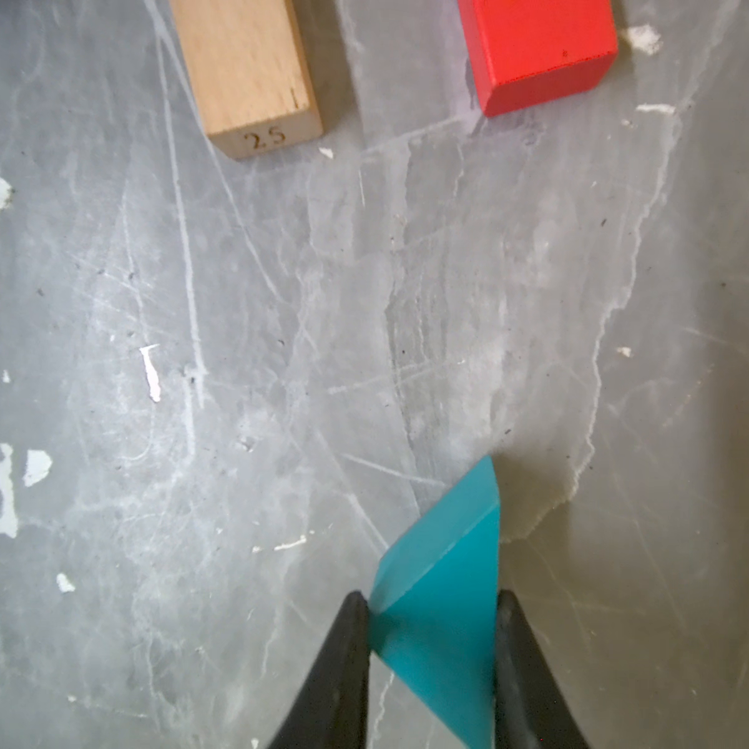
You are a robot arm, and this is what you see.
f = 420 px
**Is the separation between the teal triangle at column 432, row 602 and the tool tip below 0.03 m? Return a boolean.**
True

